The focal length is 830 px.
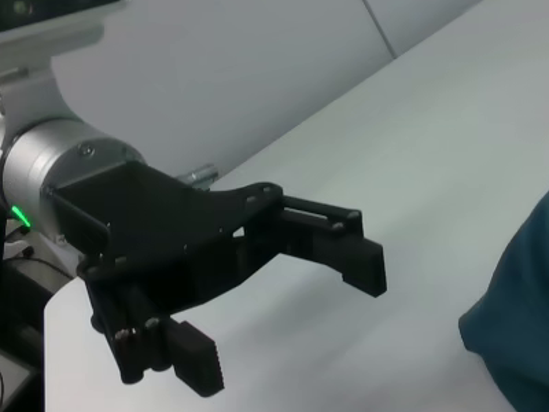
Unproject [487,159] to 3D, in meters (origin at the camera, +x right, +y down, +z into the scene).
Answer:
(0.141, -0.030, 0.545)

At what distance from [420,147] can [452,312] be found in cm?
21.7

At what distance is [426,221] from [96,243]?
0.24m

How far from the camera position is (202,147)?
87.1 centimetres

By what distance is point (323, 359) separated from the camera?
460 mm

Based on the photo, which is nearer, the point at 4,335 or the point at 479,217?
the point at 479,217

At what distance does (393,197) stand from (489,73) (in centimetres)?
16.4

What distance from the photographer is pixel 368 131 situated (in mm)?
714

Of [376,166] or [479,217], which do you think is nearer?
[479,217]

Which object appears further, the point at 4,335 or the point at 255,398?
the point at 4,335

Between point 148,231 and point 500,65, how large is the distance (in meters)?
0.42

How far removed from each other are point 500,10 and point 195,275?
56.5cm

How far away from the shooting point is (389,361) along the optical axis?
1.391 feet

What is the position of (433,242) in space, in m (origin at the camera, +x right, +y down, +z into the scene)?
(0.095, 0.022, 0.496)

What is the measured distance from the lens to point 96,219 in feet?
1.16

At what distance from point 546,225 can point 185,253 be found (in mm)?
164

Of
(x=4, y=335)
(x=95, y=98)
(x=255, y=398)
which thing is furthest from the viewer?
(x=4, y=335)

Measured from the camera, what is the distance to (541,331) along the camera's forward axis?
363 millimetres

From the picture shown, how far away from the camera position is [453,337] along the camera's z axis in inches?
16.25

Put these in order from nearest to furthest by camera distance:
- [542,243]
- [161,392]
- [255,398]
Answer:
[542,243] < [255,398] < [161,392]

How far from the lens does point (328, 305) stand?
0.50 metres

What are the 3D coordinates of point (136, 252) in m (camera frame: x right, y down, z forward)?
(-0.054, 0.018, 0.328)

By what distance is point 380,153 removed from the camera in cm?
65.7
